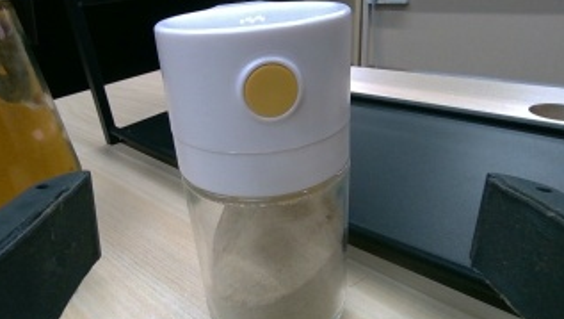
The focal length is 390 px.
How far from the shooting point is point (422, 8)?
1.47 meters

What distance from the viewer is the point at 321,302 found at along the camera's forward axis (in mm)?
165

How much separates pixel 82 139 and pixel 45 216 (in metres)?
0.39

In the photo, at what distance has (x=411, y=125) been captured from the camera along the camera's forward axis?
384 mm

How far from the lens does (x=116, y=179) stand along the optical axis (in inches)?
12.96

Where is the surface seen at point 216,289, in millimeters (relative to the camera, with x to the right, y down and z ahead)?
(-28, 55, 161)

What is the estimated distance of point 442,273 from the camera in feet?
0.69

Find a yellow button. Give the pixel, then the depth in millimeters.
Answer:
(271, 91), 111 millimeters

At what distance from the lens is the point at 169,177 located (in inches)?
12.96

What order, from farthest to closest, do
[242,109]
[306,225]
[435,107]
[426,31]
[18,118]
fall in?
1. [426,31]
2. [435,107]
3. [18,118]
4. [306,225]
5. [242,109]

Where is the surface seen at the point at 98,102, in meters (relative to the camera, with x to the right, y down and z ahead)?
(-0.191, -0.059, 0.386)

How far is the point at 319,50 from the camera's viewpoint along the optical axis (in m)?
0.11

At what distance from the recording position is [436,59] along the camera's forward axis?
153.4cm

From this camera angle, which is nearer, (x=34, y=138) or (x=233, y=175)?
(x=233, y=175)

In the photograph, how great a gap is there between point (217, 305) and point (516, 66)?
156.4 centimetres

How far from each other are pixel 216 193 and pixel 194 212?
2.0 cm

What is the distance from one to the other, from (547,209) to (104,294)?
209 millimetres

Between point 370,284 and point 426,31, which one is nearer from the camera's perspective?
point 370,284
